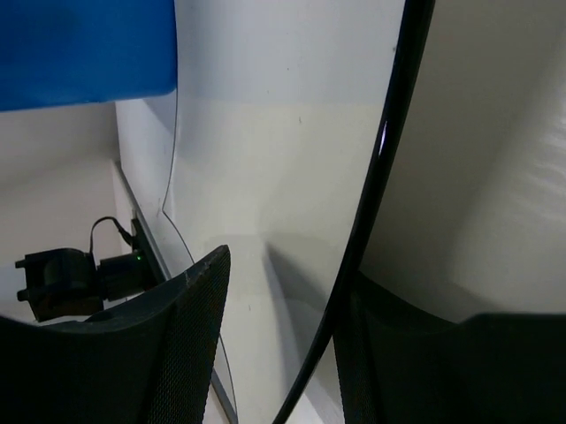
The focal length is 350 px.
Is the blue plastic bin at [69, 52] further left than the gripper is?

yes

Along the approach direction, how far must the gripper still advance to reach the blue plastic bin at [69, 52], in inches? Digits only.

4.7

